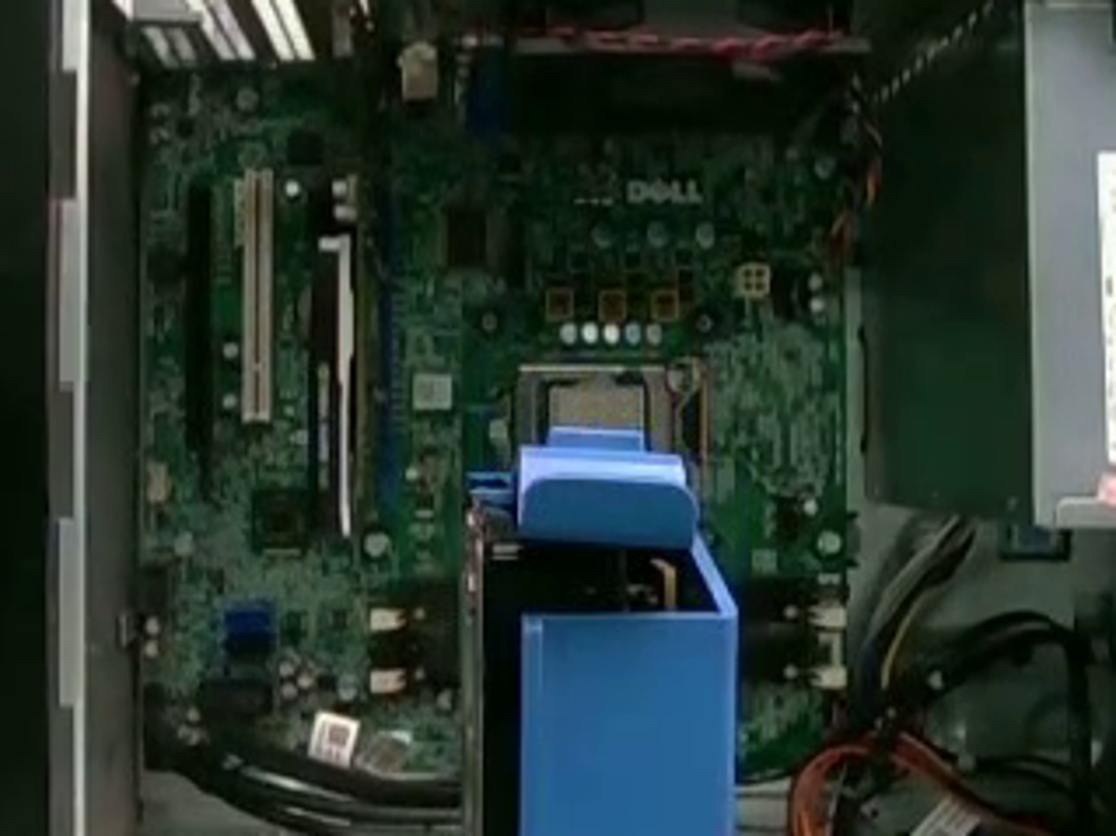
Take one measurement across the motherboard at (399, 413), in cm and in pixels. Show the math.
Physical span ~ 24.2 cm
Opposite edges: (147, 410), (847, 420)
Span in pixels = sqrt((847 - 147)**2 + (420 - 410)**2) = 700 px
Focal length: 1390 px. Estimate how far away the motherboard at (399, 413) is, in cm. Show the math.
Depth = focal length * physical span / span in pixels = 1390 * 24.2 / 700 = 48.1 cm
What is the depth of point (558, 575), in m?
0.13
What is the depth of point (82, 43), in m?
0.33
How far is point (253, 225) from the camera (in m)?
0.47
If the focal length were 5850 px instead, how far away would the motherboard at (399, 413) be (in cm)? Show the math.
Depth = focal length * physical span / span in pixels = 5850 * 24.2 / 700 = 202.2 cm
